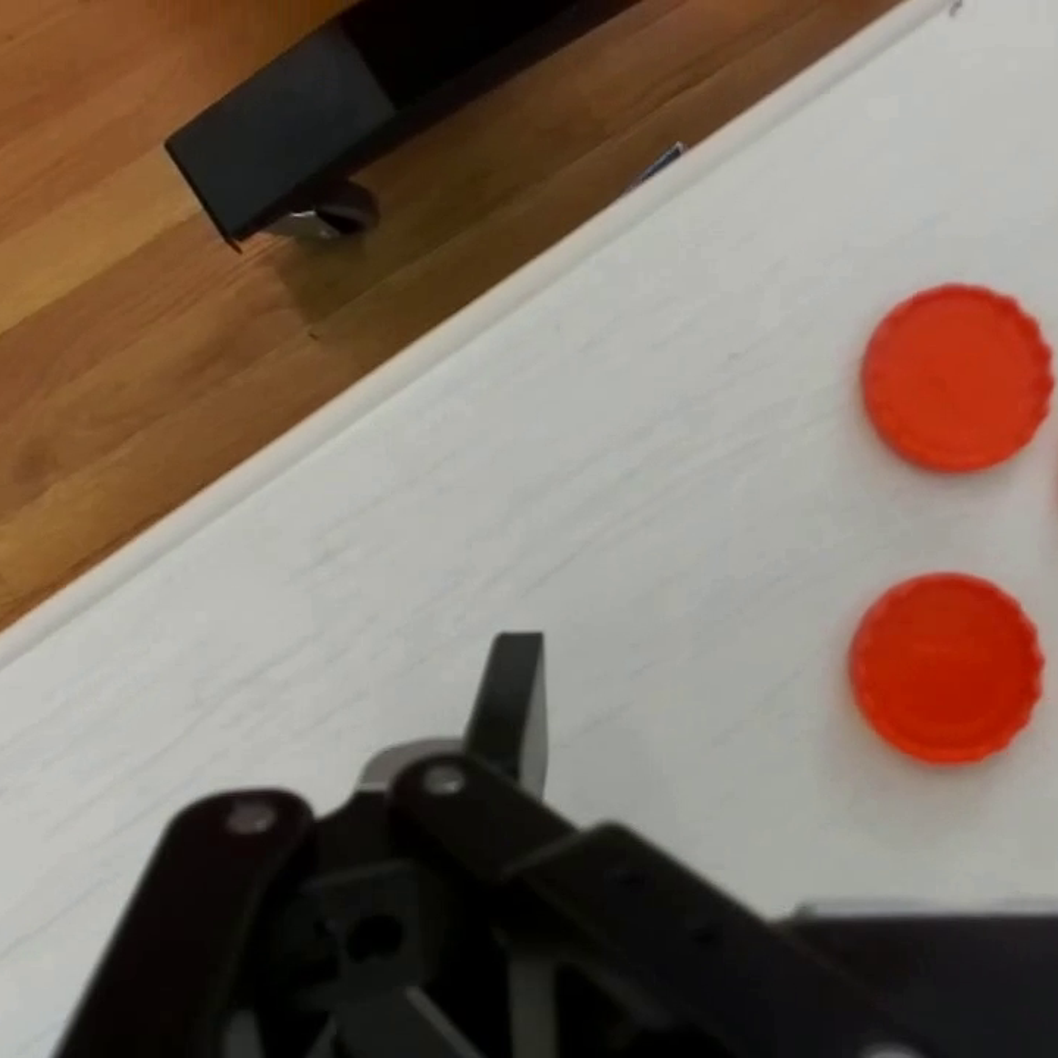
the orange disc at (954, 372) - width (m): 0.031
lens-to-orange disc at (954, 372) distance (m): 0.179
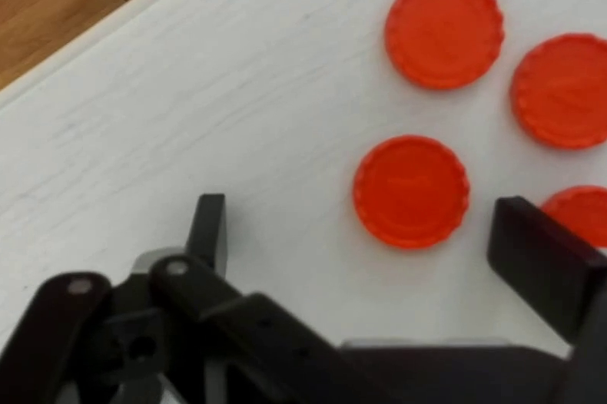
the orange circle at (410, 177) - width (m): 0.032
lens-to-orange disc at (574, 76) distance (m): 0.153
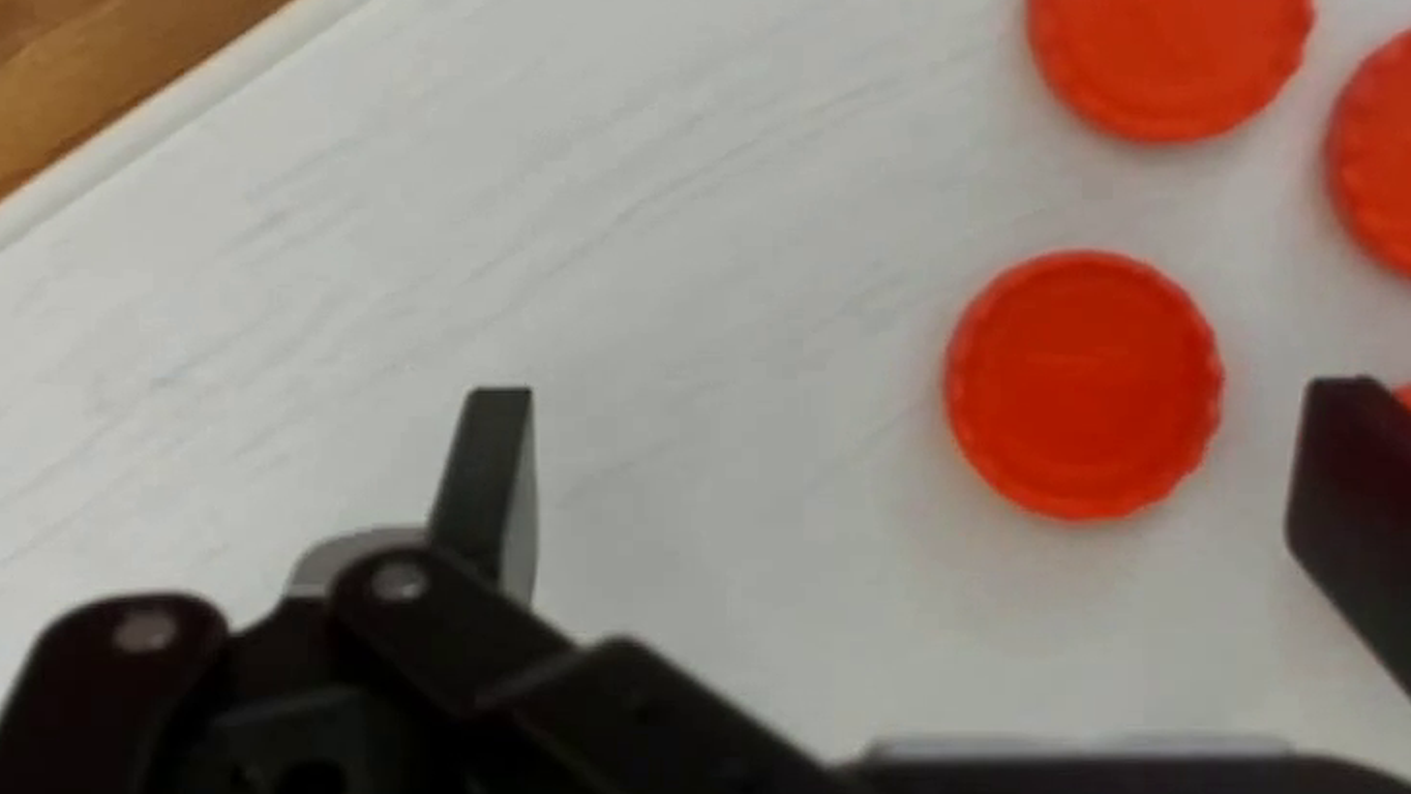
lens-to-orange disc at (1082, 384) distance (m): 0.166
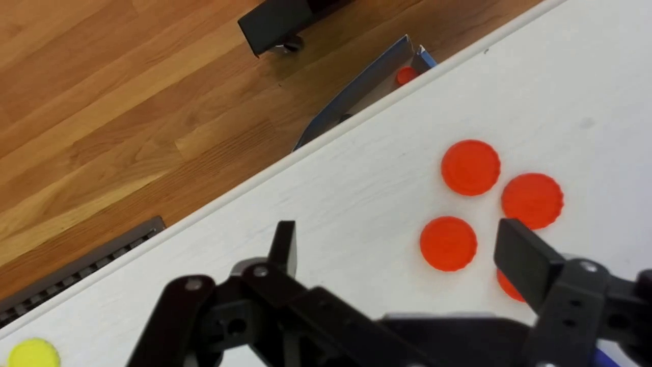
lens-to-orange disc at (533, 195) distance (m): 0.208
